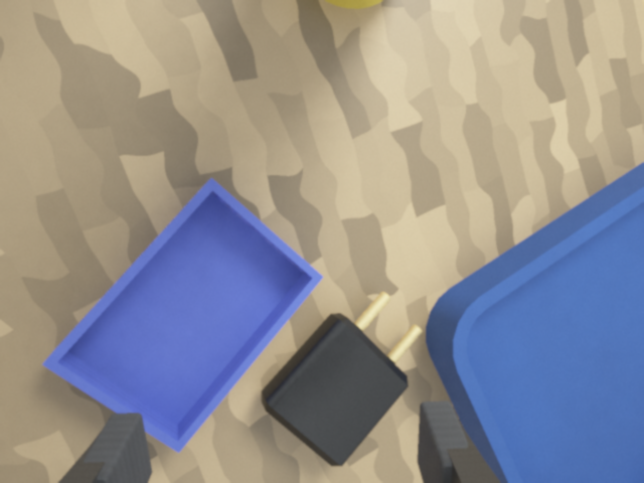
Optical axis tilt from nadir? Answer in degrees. 19°
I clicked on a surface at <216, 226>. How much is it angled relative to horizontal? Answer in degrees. 0°
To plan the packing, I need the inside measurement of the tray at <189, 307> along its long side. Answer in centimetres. 7 cm
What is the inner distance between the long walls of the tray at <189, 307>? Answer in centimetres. 4 cm
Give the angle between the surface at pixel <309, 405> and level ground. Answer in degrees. 0°
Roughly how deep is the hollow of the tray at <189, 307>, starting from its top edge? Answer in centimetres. 1 cm
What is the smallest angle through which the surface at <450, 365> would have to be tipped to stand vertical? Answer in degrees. 0°
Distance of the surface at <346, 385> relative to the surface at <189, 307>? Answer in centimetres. 6 cm
